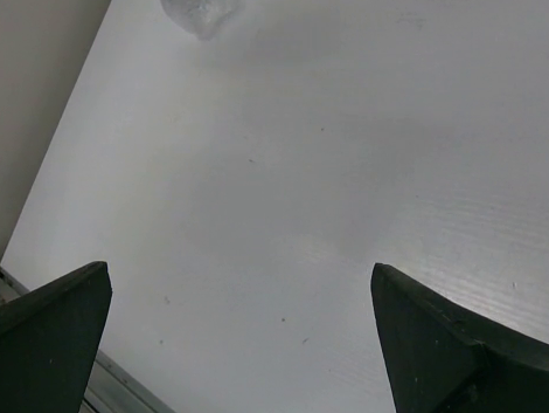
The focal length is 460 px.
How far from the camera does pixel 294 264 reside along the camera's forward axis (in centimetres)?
37.7

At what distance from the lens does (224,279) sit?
0.416 meters

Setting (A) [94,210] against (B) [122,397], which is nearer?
(B) [122,397]

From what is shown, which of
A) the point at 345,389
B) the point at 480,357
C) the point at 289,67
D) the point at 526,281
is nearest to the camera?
the point at 480,357

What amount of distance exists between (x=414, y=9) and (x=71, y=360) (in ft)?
1.247

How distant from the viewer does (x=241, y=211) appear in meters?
0.431

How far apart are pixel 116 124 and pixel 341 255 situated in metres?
0.397

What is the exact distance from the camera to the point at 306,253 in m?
0.374

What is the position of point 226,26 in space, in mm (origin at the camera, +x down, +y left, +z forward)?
(-210, 57, 536)

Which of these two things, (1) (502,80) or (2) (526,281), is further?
(1) (502,80)

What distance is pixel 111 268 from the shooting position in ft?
1.703

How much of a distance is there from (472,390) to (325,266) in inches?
11.08

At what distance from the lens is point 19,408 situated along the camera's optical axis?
0.300 feet

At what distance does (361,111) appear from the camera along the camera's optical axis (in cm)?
38.7

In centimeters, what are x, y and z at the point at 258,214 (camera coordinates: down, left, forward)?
(0.8, 1.5, 41.6)

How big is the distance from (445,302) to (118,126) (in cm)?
56.9

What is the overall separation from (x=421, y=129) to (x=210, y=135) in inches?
8.94

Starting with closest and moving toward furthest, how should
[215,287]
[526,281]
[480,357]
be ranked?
1. [480,357]
2. [526,281]
3. [215,287]

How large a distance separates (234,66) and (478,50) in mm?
255

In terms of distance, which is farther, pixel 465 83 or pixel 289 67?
pixel 289 67

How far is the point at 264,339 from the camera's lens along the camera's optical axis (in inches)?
14.62

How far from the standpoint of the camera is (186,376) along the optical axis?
405 mm

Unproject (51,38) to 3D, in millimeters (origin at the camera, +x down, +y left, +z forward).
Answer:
(-271, 359, 724)
